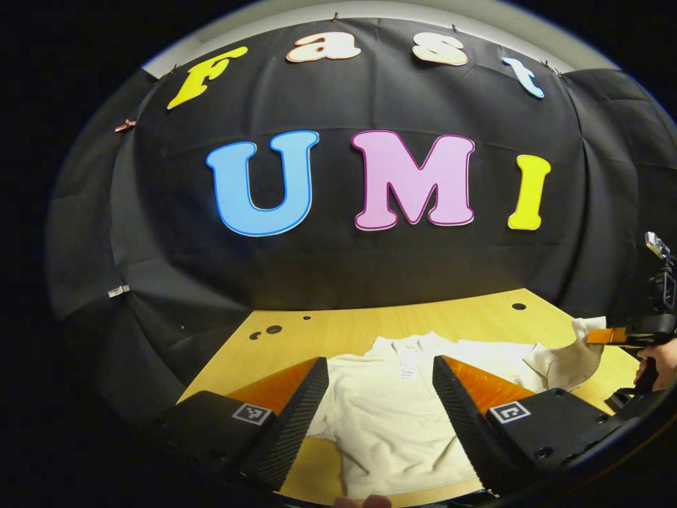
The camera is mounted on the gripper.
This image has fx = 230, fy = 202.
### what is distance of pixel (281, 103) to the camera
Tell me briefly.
It's roughly 509 millimetres from the lens.

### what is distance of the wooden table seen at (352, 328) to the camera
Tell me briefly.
It's roughly 650 millimetres from the lens.

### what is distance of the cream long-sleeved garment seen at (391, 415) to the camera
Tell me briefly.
It's roughly 275 millimetres from the lens.

